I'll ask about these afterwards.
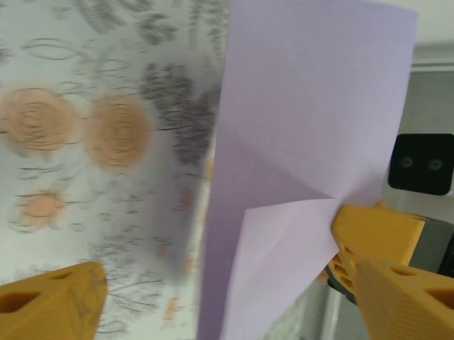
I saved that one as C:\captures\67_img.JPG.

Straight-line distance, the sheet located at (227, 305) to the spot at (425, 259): 9.9 centimeters.
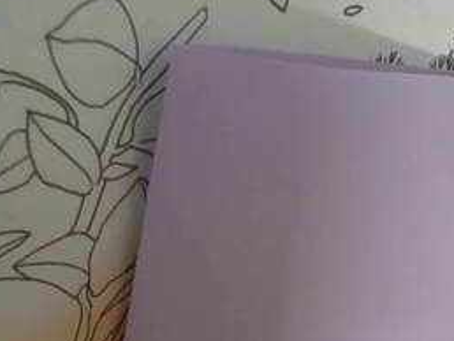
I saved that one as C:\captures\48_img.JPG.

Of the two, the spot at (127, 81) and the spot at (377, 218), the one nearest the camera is the spot at (127, 81).
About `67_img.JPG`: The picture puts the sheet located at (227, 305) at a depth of 11.1 centimeters.
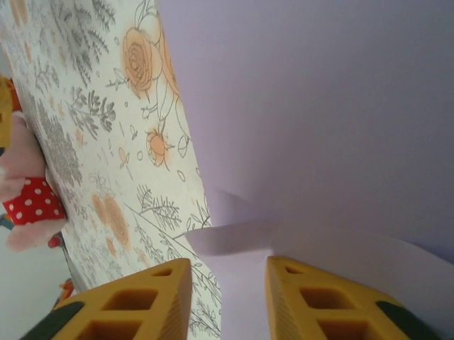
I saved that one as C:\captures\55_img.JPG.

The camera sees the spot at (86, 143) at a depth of 22.4 centimeters.
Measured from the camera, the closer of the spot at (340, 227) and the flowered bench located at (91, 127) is the spot at (340, 227).
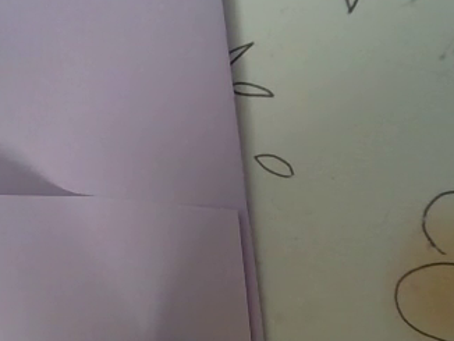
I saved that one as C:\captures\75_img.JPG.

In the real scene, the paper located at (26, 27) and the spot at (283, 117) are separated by 5.3 centimeters, point to point.
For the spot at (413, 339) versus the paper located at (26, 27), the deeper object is the paper located at (26, 27).
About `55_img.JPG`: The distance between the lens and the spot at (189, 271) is 8.7 centimeters.
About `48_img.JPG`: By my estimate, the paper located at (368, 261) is 9.4 centimeters from the camera.
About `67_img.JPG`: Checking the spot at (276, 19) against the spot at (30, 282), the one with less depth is the spot at (30, 282).
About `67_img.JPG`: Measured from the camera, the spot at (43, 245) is 12.6 centimeters away.
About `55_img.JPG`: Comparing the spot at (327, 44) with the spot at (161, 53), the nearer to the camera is the spot at (327, 44).
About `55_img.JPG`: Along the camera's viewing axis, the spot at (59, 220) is 40.8 centimeters out.
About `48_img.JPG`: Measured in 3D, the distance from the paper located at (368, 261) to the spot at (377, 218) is 0.6 centimeters.
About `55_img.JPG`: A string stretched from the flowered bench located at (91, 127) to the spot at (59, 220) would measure 27.6 centimeters.
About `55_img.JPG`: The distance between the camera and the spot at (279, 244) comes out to 8.7 centimeters.
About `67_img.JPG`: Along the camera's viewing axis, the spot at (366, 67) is 13.1 centimeters out.
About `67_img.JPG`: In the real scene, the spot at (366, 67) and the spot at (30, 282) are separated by 15.4 centimeters, point to point.
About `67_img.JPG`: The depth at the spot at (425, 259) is 13.3 centimeters.
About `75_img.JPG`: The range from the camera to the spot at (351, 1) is 7.2 centimeters.
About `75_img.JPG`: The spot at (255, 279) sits 8.5 centimeters from the camera.
